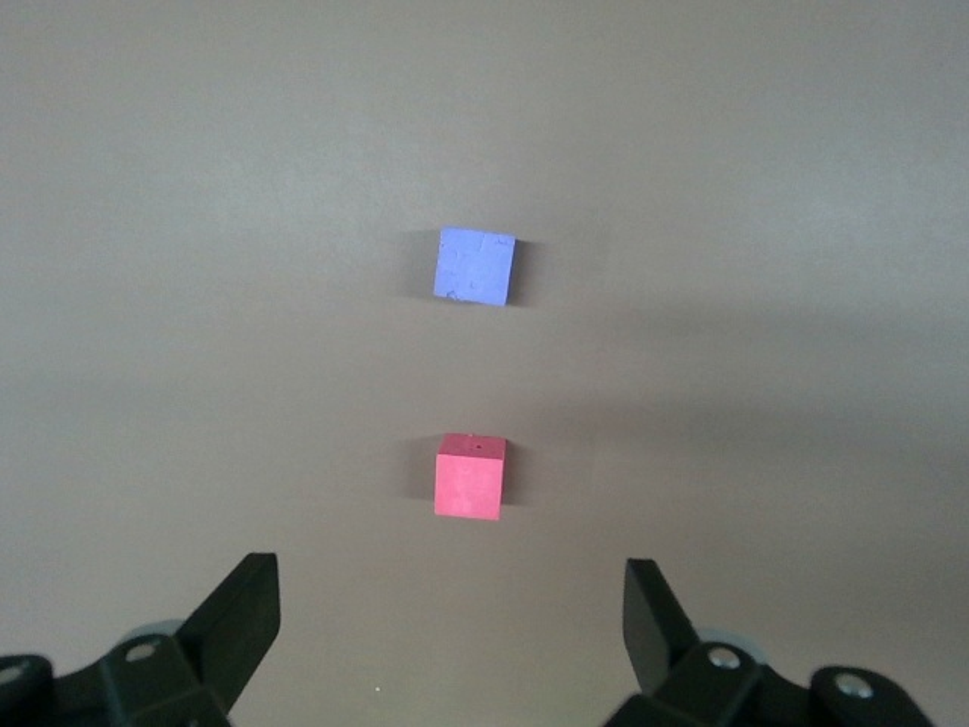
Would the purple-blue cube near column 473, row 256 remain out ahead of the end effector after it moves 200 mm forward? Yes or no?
Yes.
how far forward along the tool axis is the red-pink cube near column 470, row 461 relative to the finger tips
The red-pink cube near column 470, row 461 is 0.358 m ahead.
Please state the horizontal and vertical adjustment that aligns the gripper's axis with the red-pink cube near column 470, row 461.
Shift 0.007 m left and 0.051 m down.
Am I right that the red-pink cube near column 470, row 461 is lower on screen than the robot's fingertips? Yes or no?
No.
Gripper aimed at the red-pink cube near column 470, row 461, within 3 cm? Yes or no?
No.
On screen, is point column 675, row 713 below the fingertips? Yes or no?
Yes.
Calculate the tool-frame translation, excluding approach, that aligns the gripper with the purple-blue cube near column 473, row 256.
It's 0.004 m left and 0.127 m up.
